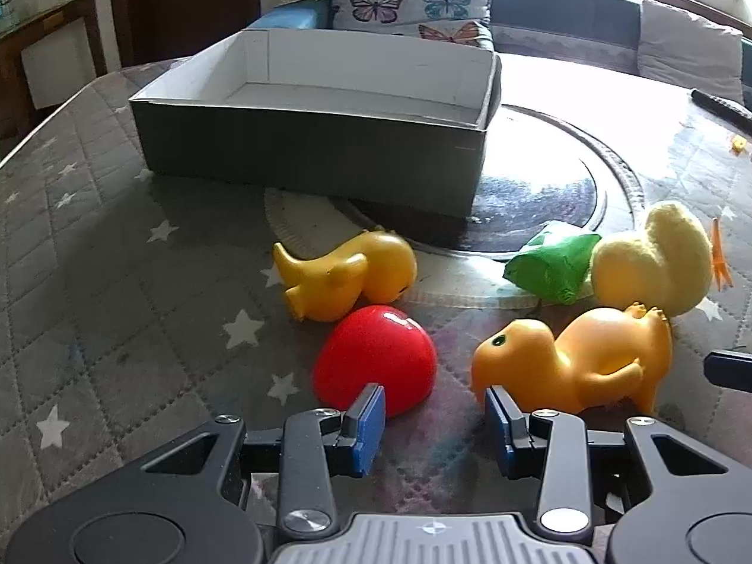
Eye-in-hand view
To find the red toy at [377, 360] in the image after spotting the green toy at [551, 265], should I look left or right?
Left.
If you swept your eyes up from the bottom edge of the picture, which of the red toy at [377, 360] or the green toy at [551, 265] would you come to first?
The red toy.
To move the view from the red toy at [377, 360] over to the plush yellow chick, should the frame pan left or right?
Right.
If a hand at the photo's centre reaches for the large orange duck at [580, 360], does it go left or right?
Right.
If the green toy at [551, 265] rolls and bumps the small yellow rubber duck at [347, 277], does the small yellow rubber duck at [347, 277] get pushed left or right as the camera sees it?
Left.
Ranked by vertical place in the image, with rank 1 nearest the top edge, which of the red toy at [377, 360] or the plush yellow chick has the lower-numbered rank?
The plush yellow chick.
